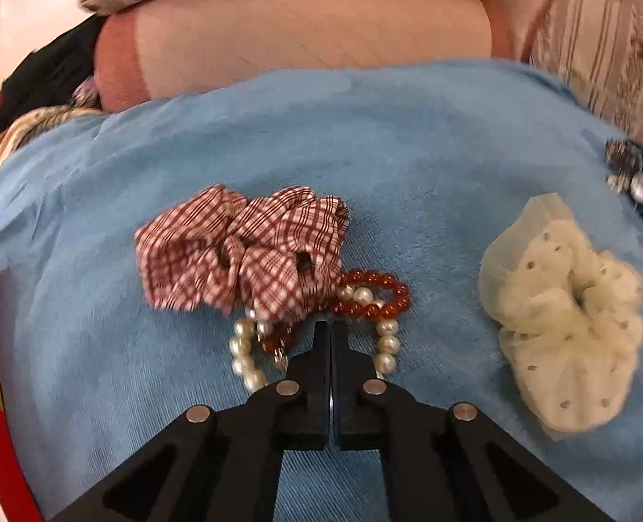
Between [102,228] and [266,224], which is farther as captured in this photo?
[102,228]

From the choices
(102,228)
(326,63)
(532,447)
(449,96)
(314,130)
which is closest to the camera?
(532,447)

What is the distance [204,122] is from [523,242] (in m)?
0.267

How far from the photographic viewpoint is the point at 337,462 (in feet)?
0.297

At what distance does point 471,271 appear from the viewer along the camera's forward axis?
0.454ft

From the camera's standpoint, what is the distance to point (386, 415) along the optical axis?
0.067m

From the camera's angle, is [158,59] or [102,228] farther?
[158,59]

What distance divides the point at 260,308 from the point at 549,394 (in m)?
0.120

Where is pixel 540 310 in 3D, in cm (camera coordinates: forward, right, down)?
(9.5, 9.3, 2.2)

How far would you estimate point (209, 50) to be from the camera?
0.305 metres

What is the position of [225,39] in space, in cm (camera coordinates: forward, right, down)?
(30.2, -14.0, -31.2)

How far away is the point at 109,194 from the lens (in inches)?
7.01

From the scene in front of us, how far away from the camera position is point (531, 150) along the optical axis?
218mm

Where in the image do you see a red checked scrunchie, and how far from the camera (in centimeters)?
[240, 256], 11.1 centimeters

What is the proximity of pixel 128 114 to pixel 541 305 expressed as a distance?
1.509 ft

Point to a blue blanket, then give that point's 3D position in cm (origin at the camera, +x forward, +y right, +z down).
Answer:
[427, 167], at (18.2, 7.3, -6.4)

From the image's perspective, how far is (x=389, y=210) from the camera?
159mm

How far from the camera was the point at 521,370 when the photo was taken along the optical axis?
0.089 m

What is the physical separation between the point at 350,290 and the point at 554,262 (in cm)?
10.0
